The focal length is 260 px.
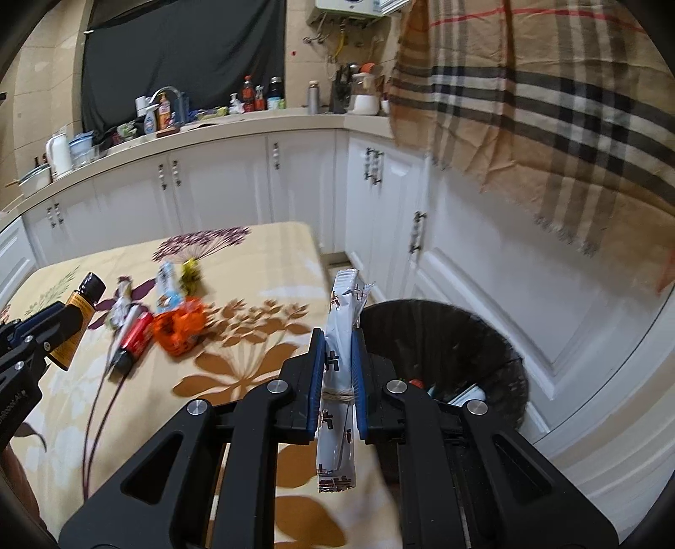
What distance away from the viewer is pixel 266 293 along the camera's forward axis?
28.0cm

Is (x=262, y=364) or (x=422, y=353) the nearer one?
(x=262, y=364)

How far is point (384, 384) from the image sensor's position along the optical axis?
0.262 ft

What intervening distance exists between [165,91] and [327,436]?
1829 mm

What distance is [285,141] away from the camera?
0.974 meters

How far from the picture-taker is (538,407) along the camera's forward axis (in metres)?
0.318

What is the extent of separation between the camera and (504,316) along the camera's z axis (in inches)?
16.38

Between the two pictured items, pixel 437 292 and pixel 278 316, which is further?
pixel 437 292

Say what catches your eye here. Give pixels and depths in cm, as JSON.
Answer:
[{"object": "red can", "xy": [139, 335], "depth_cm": 19.8}, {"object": "black bin", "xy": [464, 338], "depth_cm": 36.1}]

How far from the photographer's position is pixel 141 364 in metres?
0.189

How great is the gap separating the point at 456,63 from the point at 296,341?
0.507m

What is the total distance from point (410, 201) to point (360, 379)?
0.664 m

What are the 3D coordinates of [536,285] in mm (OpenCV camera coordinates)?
(324, 22, 336)

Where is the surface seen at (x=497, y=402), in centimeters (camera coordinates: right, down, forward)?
(21.8, 17.9, 27.6)

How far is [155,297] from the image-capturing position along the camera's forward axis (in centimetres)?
27.0

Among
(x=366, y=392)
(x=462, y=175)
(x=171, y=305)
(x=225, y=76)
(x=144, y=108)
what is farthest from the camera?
(x=225, y=76)

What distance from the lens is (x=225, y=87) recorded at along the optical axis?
46.31 inches

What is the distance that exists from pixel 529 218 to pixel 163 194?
1252 millimetres
